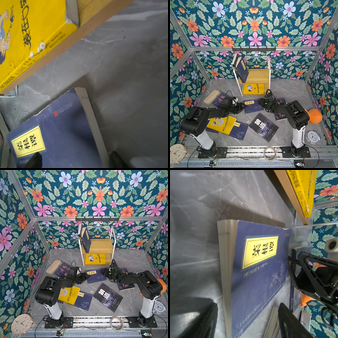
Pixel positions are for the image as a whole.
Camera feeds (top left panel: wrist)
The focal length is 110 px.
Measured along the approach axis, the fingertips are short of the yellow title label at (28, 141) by 5 cm.
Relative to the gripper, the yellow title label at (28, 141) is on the left.
